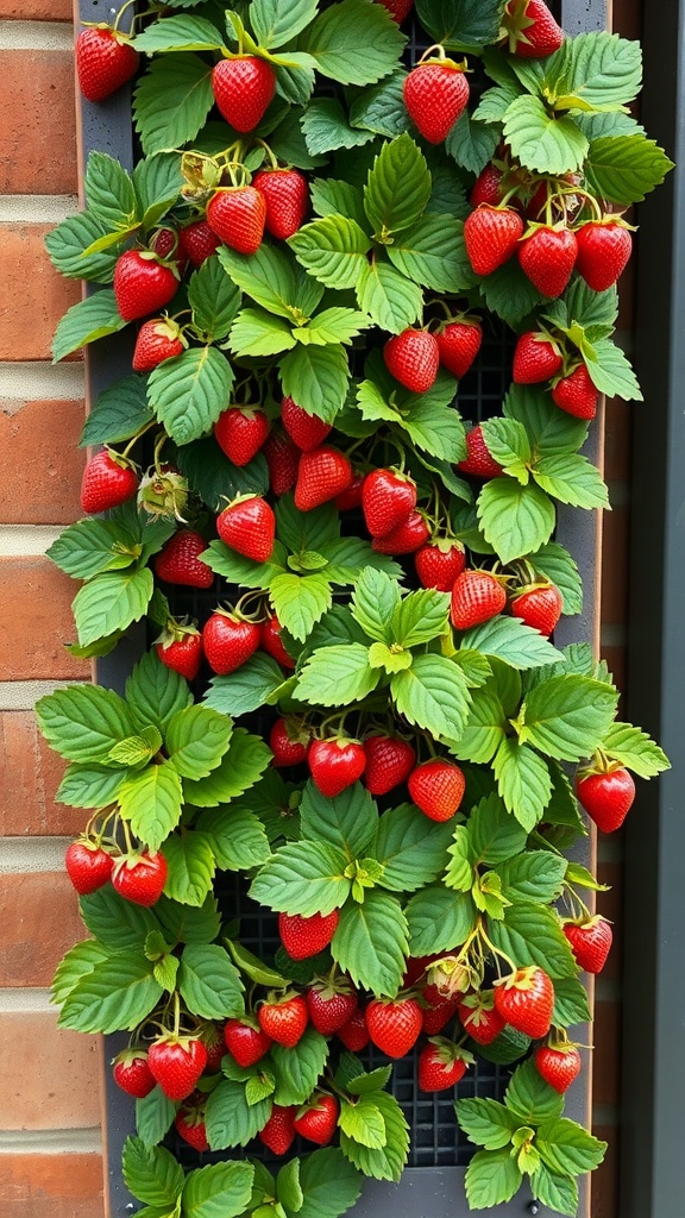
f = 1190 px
**Question:** Say how much deeper the point at <646, 609> sits than the point at <563, 243>. Give it in cm.
**Answer:** 14.0 centimetres

**Question:** Find the distance between the point at <345, 857> and the camera. Give it in cm.
**Answer:** 58.1 centimetres

**Question:** Between the ripe red strawberry @ <435, 98> and the point at <345, 857>, how far is it? Give it in cm.
**Answer:** 35.9 centimetres

**Question:** Find the real distance, not the image one, between the point at <646, 609> and the point at <563, 243>. Give it in cm.
**Answer:** 23.1 centimetres

**Question:** Depth of the ripe red strawberry @ <435, 98> from the viewer? Give it in cm.
**Answer:** 54.2 centimetres

**Question:** the camera and the point at <350, 225> more than 130 centimetres apart?
**Answer:** no

